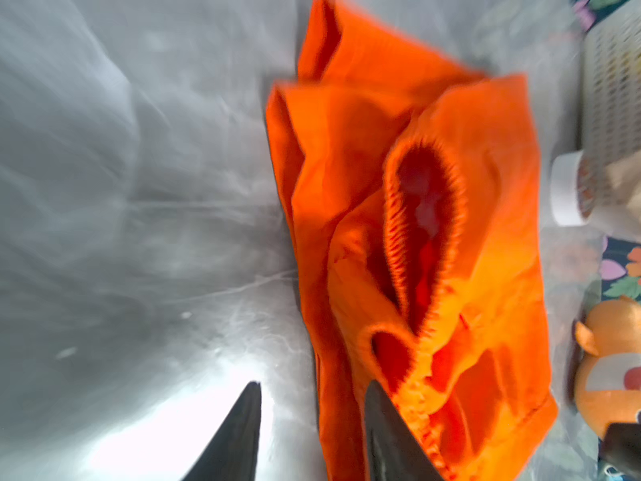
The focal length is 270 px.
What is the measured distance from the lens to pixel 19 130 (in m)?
0.090

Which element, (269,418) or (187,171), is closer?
(187,171)

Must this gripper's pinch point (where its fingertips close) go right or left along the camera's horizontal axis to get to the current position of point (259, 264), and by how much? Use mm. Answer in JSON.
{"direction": "left", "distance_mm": 29}

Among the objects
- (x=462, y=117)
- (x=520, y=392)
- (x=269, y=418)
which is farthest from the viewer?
(x=520, y=392)

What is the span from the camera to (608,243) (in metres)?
0.548

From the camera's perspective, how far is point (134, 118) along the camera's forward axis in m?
0.108

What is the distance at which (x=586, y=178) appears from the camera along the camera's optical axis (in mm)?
365

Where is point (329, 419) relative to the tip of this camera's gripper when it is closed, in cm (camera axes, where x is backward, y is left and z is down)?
(-5.3, -0.8, 4.0)

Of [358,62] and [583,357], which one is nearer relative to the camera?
[358,62]

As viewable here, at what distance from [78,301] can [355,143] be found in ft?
0.464

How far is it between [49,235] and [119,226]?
0.021 metres

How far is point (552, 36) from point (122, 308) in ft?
1.767

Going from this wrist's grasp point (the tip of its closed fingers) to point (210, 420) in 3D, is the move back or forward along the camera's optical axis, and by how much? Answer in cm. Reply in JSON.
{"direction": "forward", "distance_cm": 3.0}

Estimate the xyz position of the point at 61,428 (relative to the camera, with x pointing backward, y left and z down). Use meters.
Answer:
(-0.095, 0.094, 0.064)

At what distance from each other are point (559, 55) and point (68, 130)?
541mm

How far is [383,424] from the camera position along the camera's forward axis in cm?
7.5

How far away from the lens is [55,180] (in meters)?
0.095

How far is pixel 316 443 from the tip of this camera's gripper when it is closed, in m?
0.086

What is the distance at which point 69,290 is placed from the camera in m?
0.097

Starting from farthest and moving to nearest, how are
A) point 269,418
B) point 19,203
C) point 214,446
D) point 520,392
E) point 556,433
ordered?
point 556,433 > point 520,392 > point 269,418 > point 19,203 > point 214,446

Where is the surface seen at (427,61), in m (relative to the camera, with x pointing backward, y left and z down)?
(-0.188, -0.074, -0.115)

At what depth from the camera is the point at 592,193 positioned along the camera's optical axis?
0.378 meters

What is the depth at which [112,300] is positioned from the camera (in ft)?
0.340

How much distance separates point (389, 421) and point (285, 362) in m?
0.082

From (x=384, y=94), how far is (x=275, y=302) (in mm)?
126

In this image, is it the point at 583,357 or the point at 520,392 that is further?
the point at 583,357

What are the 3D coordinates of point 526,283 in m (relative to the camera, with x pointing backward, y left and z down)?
(-0.215, -0.163, 0.032)
